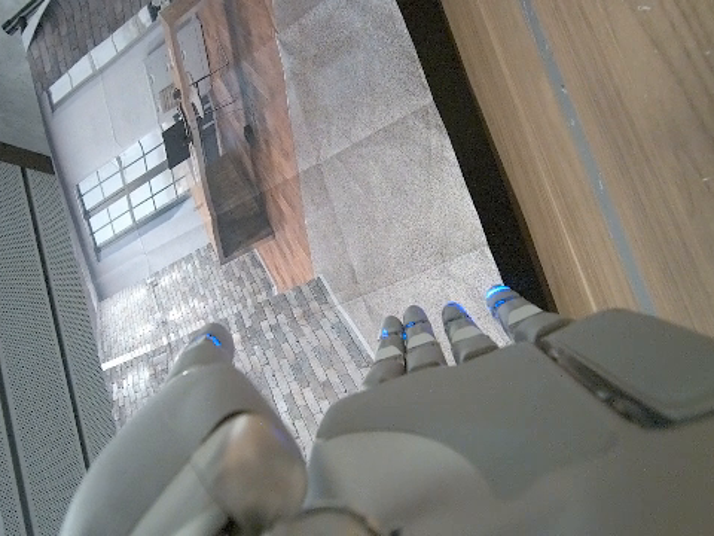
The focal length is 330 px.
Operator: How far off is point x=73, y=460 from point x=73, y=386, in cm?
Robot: 23.9
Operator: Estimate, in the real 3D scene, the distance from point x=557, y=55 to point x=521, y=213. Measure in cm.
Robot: 25.0
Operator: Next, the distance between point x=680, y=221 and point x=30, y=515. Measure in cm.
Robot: 156.9
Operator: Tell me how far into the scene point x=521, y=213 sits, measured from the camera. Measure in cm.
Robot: 48.9
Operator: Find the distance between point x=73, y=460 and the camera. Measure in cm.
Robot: 107.2
